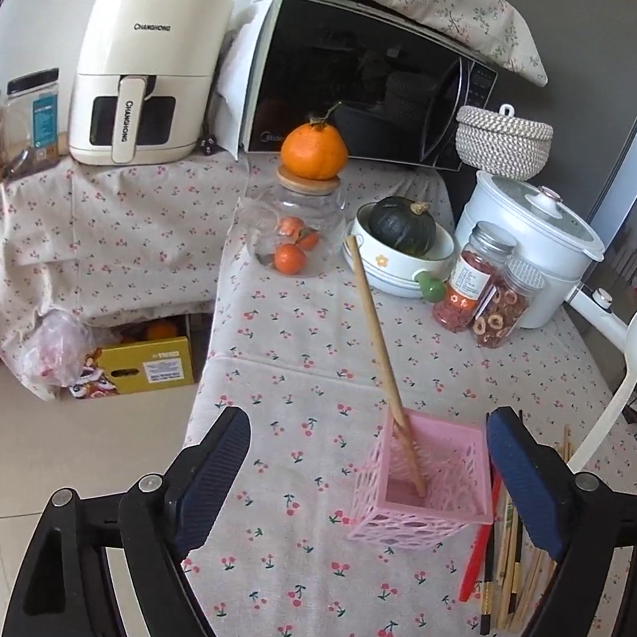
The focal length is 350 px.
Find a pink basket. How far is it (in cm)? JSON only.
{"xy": [388, 511], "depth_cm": 17.6}
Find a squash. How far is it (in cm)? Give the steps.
Position in the image: (401, 223)
Edge pixels: (368, 218), (436, 233)
Apparent size = √((436 − 368)² + (233 − 218)²) = 70 px
Actual size ≈ 9.8 cm
Depth = focal length × actual size / apparent size = 350 × 9.8 / 70 = 49.0 cm
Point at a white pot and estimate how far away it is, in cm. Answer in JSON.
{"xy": [558, 241], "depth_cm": 40.2}
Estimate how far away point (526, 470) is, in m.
0.071
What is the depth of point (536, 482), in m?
0.065
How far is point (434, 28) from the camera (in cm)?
40.6
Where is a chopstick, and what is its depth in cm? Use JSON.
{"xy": [401, 422], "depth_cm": 22.6}
